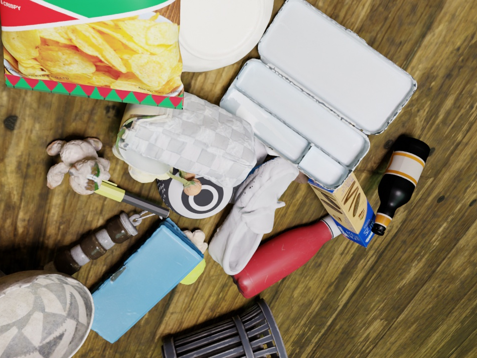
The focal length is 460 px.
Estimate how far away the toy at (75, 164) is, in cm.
57.8
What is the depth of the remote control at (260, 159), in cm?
74.0
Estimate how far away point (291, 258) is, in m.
0.831
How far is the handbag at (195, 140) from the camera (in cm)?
57.9
